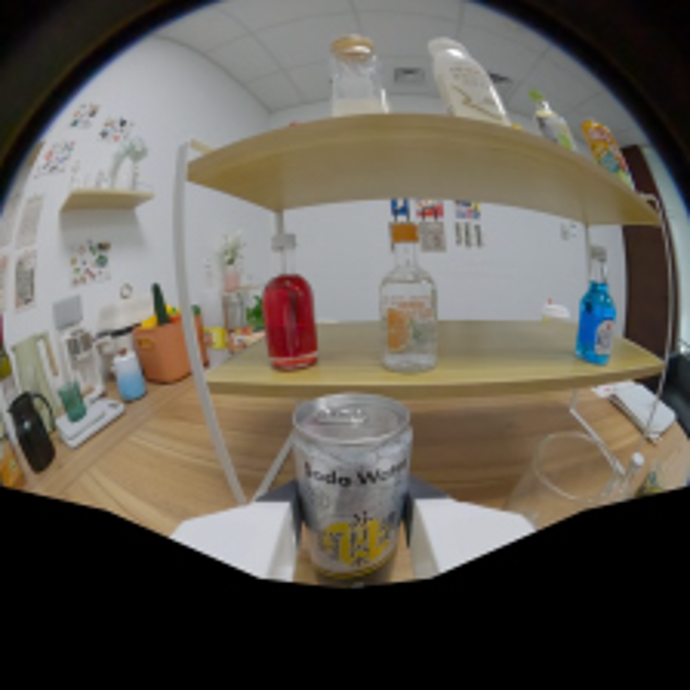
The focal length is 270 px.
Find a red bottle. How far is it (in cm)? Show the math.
Location: (288, 300)
Opposite edges: (281, 235), (293, 367)
Apparent size = √((293 − 281)² + (367 − 235)²) = 133 px
True size ≈ 9.7 cm
Distance from the camera = focal length × true size ÷ apparent size = 270 × 9.7 ÷ 133 = 19.7 cm
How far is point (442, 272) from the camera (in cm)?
183.2
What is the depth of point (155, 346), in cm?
54.1
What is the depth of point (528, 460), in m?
0.262
